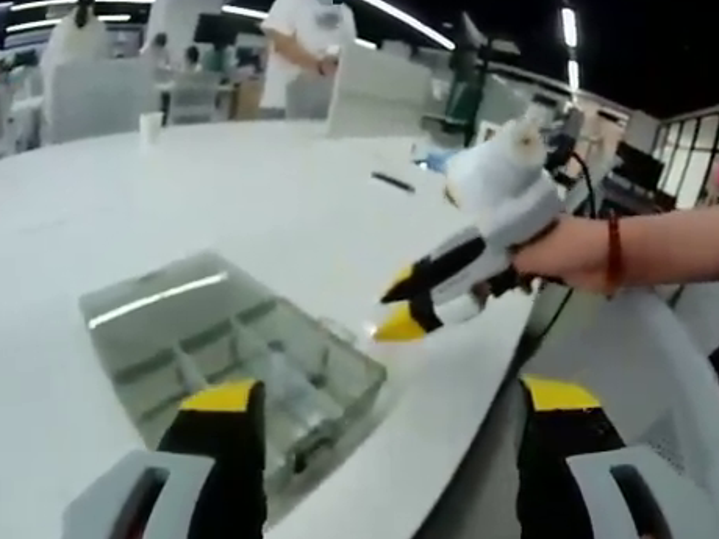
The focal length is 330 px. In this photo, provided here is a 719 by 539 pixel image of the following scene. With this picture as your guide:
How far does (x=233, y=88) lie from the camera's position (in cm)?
357.2

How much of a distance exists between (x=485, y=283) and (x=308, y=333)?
0.143 meters

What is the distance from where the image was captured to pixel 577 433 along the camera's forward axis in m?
0.067

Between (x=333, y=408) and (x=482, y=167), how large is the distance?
7.20 inches

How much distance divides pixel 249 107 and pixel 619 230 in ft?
14.649

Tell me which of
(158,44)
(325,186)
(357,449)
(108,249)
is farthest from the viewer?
(158,44)

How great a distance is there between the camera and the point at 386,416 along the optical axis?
0.249 m

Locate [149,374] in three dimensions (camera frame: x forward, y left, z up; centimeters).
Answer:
(19.1, 14.8, -7.6)

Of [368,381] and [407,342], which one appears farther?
[407,342]

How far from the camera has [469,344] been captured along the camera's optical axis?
13.32 inches

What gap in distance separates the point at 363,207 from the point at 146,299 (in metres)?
0.430

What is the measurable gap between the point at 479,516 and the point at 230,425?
20.5 cm

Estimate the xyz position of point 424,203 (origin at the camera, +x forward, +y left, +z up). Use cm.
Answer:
(69.9, -14.0, 14.2)

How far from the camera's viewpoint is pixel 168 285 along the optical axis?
11.50 inches

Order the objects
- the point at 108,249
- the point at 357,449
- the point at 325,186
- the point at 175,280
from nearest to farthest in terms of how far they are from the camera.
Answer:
the point at 357,449, the point at 175,280, the point at 108,249, the point at 325,186

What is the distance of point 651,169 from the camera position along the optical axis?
226.1cm

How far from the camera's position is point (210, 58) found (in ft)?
10.342

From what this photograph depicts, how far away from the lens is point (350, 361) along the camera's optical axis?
0.783ft

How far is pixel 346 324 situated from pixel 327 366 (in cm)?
8.5

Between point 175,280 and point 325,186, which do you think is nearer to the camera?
point 175,280

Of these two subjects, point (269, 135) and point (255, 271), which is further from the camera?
point (269, 135)

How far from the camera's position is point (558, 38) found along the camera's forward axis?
342.5 centimetres

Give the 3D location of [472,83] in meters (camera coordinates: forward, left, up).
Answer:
(1.845, -0.735, 1.217)
